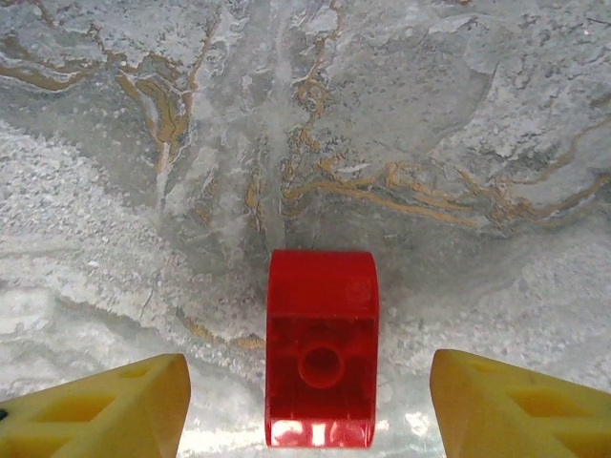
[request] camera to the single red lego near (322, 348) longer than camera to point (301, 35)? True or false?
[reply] false
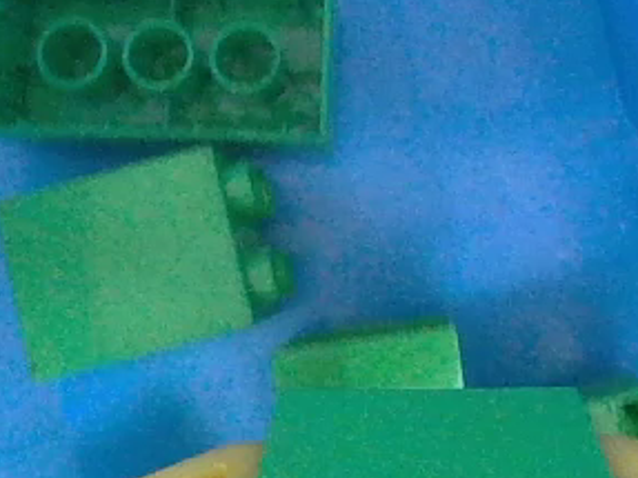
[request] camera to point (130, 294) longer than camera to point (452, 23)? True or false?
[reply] false
